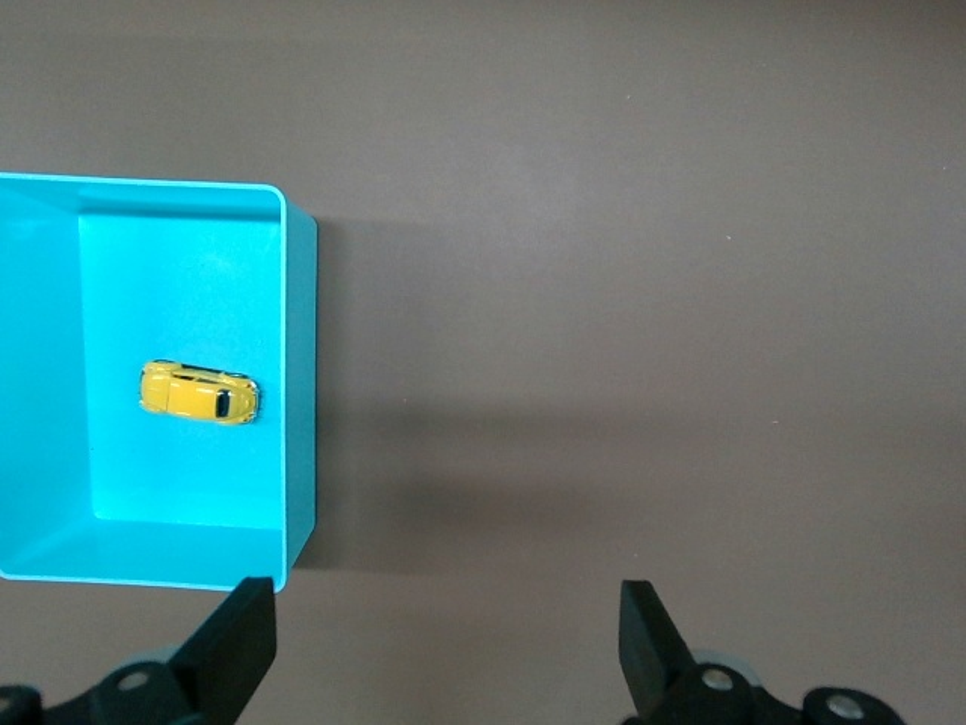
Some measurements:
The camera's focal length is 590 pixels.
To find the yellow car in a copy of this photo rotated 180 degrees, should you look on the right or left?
Right.
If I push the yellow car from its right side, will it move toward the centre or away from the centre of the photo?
Away from the centre.
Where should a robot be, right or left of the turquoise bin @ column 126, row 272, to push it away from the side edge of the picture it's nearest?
Left.
